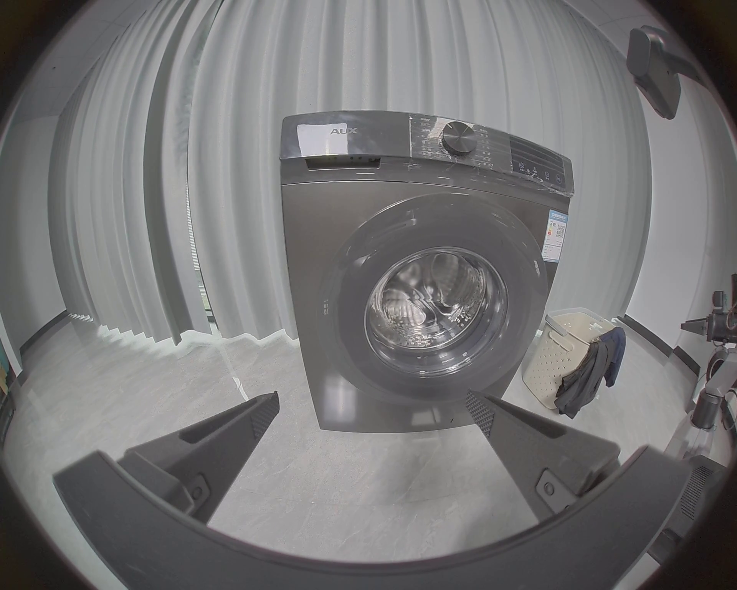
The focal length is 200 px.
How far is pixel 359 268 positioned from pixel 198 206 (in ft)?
3.089

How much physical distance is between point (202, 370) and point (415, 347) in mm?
996

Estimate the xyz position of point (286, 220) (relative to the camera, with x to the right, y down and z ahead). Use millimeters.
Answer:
(-140, -128, 319)

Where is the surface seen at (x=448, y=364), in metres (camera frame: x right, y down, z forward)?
(0.190, 0.165, 0.439)

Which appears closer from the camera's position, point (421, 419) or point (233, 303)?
point (421, 419)

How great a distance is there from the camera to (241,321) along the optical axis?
1018 millimetres

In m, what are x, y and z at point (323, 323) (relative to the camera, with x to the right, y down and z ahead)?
(-0.081, 0.054, 0.363)

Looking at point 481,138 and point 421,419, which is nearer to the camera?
point 481,138

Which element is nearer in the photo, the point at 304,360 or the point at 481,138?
the point at 481,138

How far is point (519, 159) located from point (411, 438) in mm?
789

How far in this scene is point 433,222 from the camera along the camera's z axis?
0.291m

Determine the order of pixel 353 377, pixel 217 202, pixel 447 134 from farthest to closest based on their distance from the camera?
pixel 217 202 → pixel 353 377 → pixel 447 134

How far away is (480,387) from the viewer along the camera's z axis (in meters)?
0.427

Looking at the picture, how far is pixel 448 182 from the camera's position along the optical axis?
0.285 metres

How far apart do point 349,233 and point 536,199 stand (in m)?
0.363

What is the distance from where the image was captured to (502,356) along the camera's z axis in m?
0.392

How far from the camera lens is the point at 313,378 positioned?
46.6 centimetres

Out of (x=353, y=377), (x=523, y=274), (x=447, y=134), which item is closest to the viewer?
(x=447, y=134)

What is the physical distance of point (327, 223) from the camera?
12.63 inches

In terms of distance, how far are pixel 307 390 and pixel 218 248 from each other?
794 millimetres

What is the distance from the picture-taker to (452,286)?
1.326 ft

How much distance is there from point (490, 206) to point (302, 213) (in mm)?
304

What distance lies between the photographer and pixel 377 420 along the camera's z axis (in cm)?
53.3
